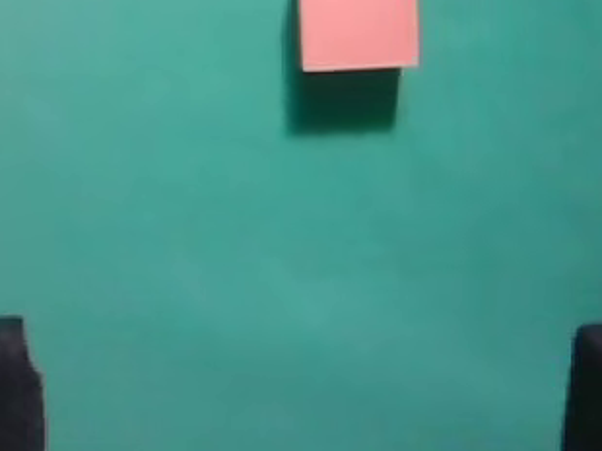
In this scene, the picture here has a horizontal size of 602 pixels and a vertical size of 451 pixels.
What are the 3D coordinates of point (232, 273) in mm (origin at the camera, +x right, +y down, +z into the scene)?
(-20, 13, 275)

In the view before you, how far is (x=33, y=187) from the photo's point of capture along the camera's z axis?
0.270 m

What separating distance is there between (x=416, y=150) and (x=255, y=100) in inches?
1.91

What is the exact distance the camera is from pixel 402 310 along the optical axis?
0.918 ft

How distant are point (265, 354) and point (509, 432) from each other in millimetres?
75

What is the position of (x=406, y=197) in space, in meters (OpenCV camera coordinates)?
(0.030, -0.008, 0.275)

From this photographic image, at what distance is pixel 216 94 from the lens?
0.878ft

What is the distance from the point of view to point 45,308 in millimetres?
275

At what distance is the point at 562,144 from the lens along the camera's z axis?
0.904ft

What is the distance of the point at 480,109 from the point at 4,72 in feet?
0.444

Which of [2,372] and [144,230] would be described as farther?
[144,230]

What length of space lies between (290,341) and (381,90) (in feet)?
0.250

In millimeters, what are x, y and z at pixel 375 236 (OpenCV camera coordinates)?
(21, 3, 276)

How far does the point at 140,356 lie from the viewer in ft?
0.911

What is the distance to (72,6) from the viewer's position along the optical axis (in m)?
0.263

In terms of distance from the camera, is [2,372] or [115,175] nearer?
[2,372]

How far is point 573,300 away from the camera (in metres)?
0.283

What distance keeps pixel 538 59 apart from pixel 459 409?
0.340 ft

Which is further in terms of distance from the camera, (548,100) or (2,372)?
(548,100)

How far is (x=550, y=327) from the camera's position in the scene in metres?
0.284

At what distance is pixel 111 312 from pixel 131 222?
2.6 centimetres
